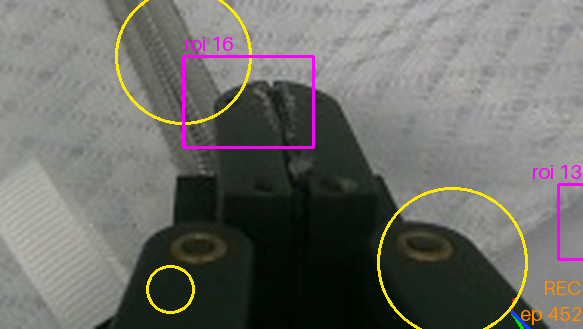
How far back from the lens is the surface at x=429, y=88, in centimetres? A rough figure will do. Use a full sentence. Looking through the camera, the surface at x=429, y=88 is about 10 cm away.
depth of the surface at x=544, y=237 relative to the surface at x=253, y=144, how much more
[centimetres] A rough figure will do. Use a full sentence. The surface at x=544, y=237 is farther from the camera than the surface at x=253, y=144 by 2 cm.
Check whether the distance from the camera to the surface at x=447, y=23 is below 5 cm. No.
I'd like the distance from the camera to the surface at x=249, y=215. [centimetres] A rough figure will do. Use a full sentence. Along the camera's viewing axis, the surface at x=249, y=215 is 7 cm out.
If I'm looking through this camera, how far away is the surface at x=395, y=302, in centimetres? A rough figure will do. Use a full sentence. The depth at the surface at x=395, y=302 is 6 cm.
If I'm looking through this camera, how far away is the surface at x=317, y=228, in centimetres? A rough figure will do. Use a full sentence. The distance between the lens and the surface at x=317, y=228 is 7 cm.
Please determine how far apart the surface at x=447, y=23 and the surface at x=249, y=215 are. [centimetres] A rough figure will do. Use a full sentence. The Euclidean distance from the surface at x=447, y=23 to the surface at x=249, y=215 measures 6 cm.
